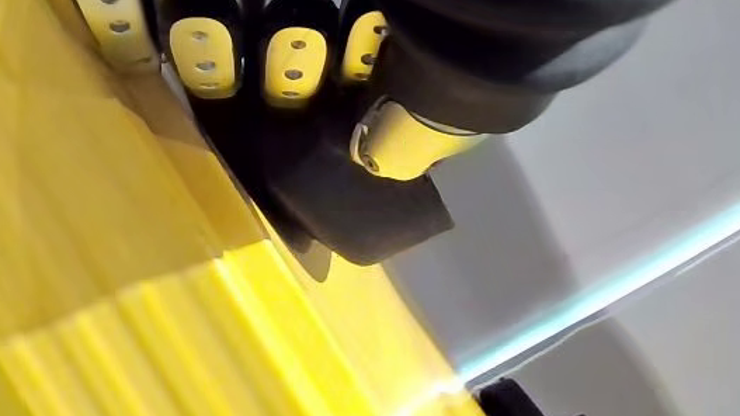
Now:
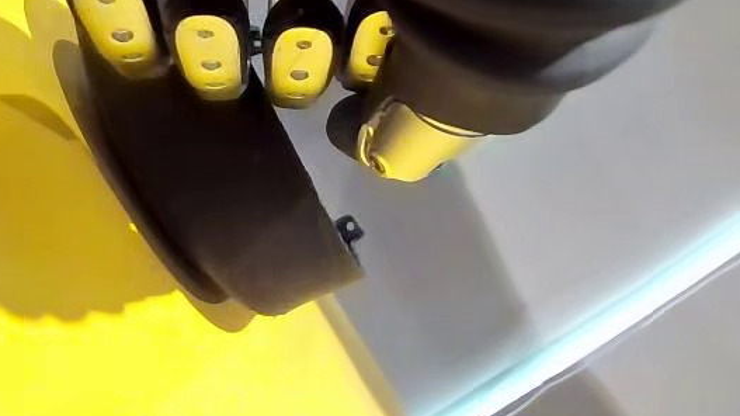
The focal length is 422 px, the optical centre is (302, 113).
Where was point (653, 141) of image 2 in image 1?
[703, 97]
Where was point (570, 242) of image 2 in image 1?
[610, 195]
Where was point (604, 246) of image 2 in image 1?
[645, 199]
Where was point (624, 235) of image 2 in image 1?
[666, 189]
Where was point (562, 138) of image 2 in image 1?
[607, 95]
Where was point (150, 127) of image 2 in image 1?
hidden
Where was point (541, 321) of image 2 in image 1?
[577, 267]
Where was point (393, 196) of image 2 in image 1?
hidden
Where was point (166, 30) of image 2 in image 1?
on the gripper
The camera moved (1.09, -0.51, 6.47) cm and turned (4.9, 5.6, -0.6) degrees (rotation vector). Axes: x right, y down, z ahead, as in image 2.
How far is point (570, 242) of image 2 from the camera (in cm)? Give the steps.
Match in image 1: (610, 195)
Lens distortion: small
With the camera's turn undone = (610, 195) rotated by (-4.9, -5.6, 0.6) degrees = (555, 230)
Disparity in x = 555 − 570 = -15 px
Pixels from centre = 555 − 302 = 253 px
Depth = (focal length × move right − pixels from centre × move ahead) ÷ disparity = (422 × 1.09 − 253 × 6.47) ÷ (-15) = (459.98 − 1636.91) ÷ (-15) = -1176.93 ÷ (-15) = 78.5 cm
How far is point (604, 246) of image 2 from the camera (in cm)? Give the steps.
Match in image 1: (645, 199)
Lens distortion: small
With the camera's turn undone = (645, 199) rotated by (-4.9, -5.6, 0.6) degrees = (586, 233)
Disparity in x = 586 − 604 = -18 px
Pixels from centre = 586 − 302 = 284 px
Depth = (focal length × move right − pixels from centre × move ahead) ÷ disparity = (422 × 1.09 − 284 × 6.47) ÷ (-18) = (459.98 − 1837.48) ÷ (-18) = -1377.5 ÷ (-18) = 76.5 cm
